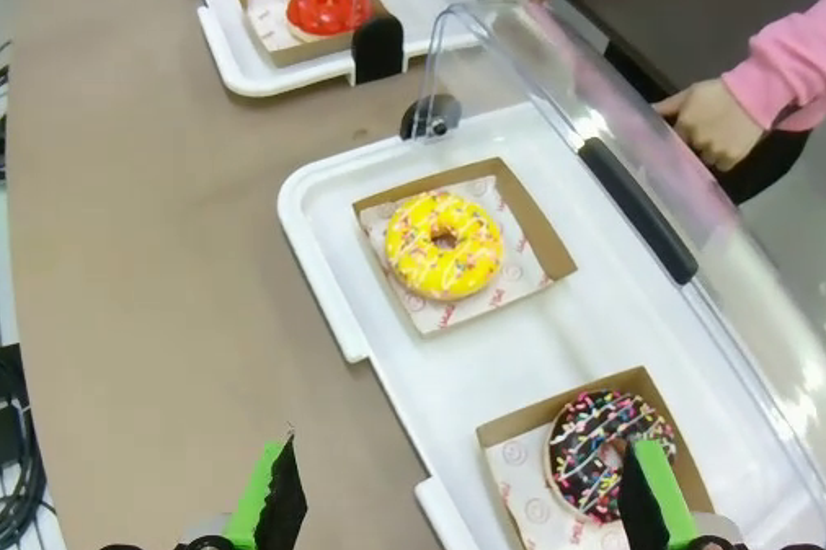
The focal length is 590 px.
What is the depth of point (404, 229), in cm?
45.6
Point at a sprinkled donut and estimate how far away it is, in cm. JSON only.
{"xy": [595, 425], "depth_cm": 39.3}
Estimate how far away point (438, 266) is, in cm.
44.4
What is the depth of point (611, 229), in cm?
52.5
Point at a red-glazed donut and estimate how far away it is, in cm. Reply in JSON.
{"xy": [325, 8], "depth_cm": 58.7}
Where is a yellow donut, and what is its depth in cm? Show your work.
Location: (444, 248)
Edge pixels: (386, 246), (501, 246)
Size in pixels = 501 - 386 = 115 px
Real size ~ 9.1 cm
Depth = focal length * real size / size in pixels = 590 * 9.1 / 115 = 46.7 cm
